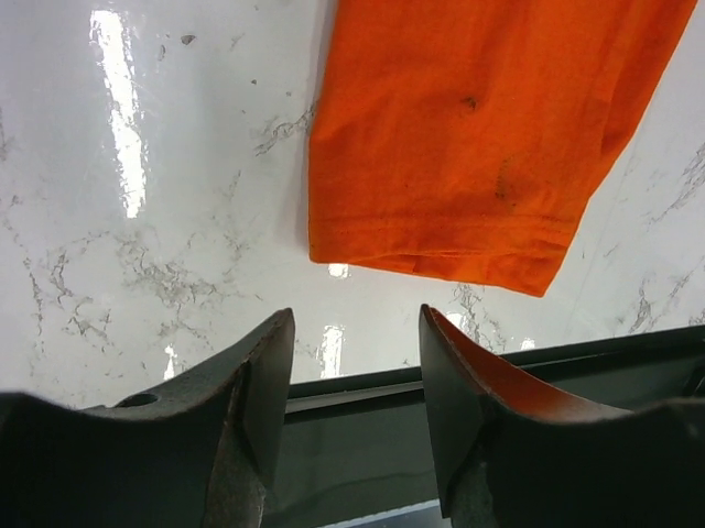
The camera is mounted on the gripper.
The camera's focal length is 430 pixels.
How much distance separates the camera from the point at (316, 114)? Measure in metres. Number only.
0.188
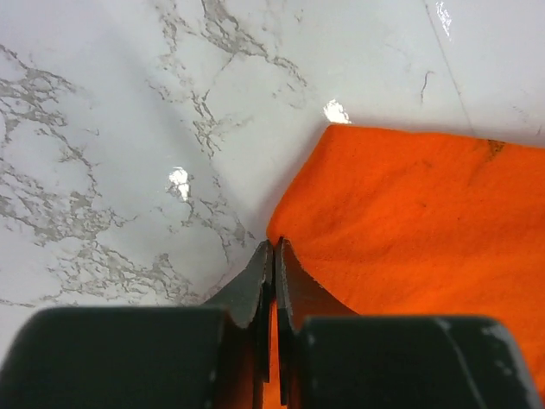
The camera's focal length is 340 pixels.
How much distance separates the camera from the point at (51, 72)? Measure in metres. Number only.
0.121
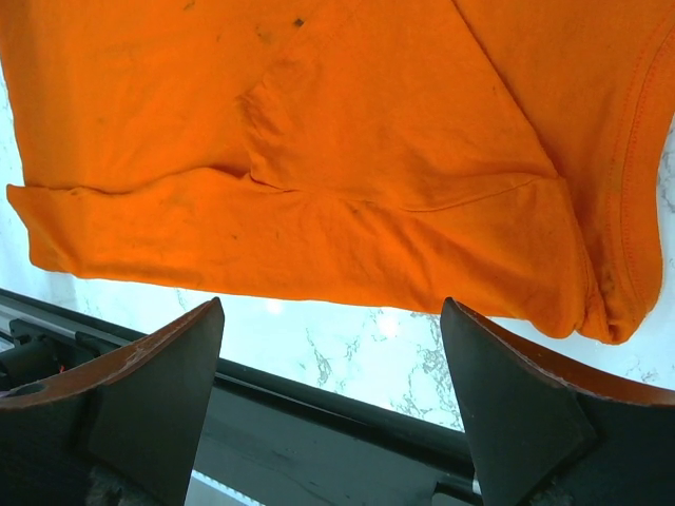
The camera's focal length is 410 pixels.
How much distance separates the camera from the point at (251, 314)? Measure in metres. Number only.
0.366
